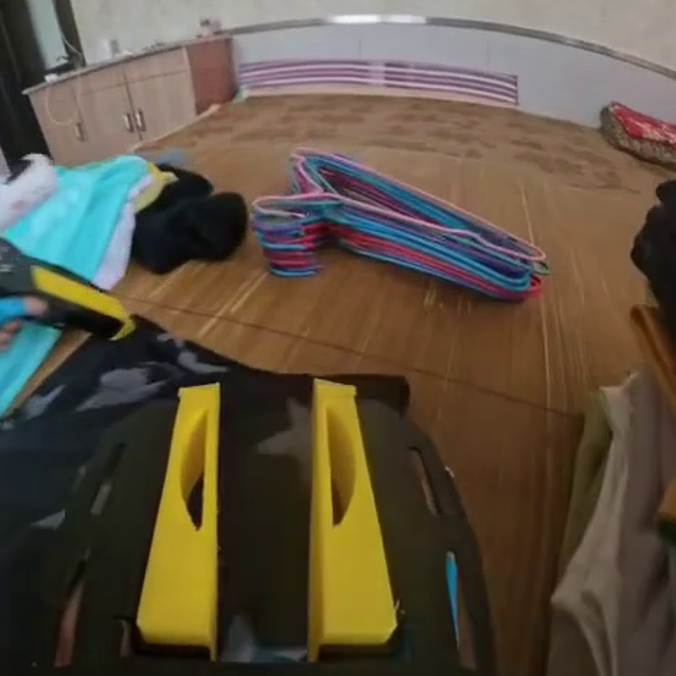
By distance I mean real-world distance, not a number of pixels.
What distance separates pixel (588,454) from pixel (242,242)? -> About 55.5 cm.
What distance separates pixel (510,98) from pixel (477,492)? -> About 200.1 cm.
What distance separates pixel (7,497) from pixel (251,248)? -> About 48.8 cm.
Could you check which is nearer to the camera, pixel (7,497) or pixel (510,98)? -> Pixel (7,497).
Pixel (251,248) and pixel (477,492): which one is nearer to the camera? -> Pixel (477,492).
